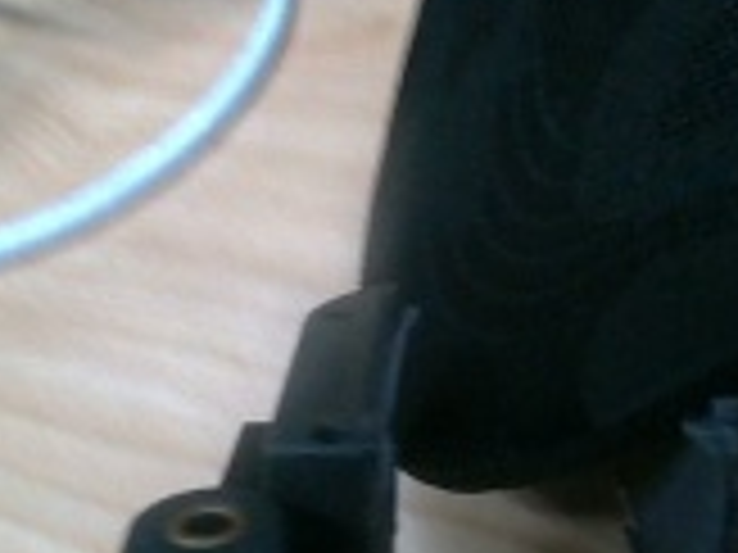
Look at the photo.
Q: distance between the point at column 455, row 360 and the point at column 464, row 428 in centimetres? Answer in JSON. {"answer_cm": 0.7}
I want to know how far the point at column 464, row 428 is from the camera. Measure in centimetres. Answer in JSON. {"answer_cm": 9.6}
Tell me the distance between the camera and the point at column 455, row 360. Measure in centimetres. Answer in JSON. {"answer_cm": 9.9}
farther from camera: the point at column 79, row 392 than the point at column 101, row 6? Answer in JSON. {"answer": false}
